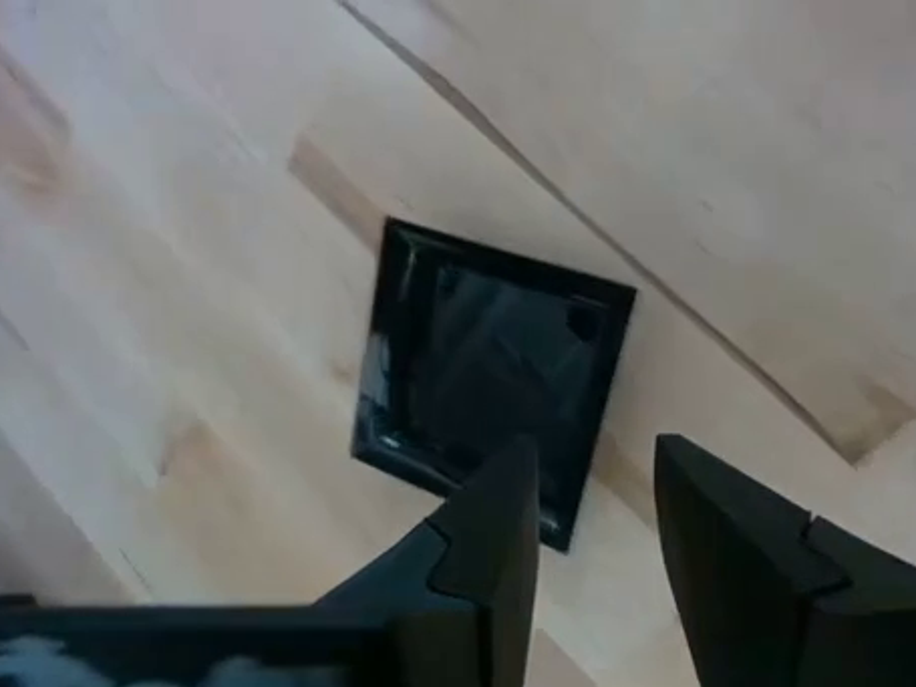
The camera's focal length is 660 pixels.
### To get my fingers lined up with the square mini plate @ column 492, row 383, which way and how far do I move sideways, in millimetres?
24 mm to the left

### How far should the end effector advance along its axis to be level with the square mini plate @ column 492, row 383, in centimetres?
5.1 cm

